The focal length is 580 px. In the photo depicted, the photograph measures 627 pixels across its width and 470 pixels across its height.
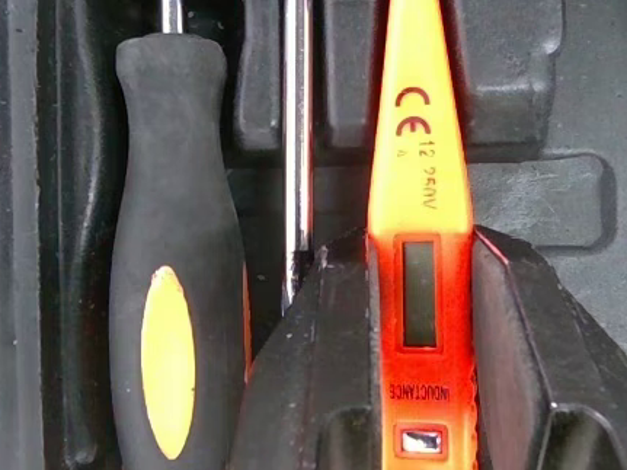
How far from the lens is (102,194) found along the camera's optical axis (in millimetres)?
101

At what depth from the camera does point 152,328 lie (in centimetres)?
9.6

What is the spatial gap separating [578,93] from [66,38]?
94 millimetres

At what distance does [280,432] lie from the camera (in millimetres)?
60

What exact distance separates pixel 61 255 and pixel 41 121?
2.2cm

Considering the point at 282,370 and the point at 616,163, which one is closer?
the point at 282,370

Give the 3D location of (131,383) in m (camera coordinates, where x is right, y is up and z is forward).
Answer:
(-0.029, -0.024, 0.098)

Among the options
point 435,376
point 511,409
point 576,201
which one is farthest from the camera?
point 576,201

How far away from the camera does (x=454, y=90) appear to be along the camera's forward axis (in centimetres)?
9.6

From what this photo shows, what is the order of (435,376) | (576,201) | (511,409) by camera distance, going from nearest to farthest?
(511,409) → (435,376) → (576,201)

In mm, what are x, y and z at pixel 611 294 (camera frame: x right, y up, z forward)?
(59, -12, 109)

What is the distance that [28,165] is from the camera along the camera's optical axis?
0.10m

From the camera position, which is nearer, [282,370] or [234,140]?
[282,370]

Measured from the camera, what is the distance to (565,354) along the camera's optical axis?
0.06 m

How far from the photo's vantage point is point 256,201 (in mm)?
110

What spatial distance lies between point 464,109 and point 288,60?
3.1 centimetres

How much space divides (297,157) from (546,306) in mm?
48

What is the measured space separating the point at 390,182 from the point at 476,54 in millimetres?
26

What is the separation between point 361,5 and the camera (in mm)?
98

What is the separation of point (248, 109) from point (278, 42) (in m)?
0.01

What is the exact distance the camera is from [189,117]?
0.322ft

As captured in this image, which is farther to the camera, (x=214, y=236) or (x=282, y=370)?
(x=214, y=236)

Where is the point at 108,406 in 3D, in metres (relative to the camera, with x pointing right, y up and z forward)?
(-0.035, -0.030, 0.105)
